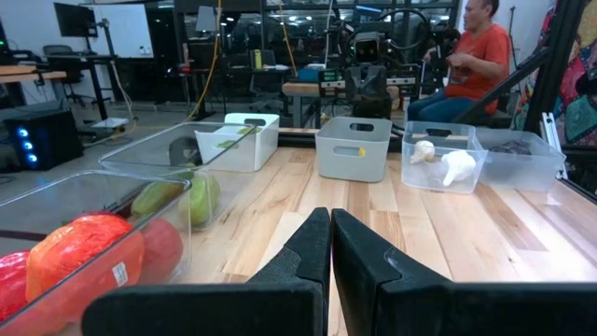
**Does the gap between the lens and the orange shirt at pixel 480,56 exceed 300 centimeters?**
no

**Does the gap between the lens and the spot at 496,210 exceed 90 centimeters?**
no

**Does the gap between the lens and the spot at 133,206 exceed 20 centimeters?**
yes

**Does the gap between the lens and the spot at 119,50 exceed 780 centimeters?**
no

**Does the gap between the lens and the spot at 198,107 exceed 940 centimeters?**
no

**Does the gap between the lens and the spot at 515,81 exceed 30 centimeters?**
yes

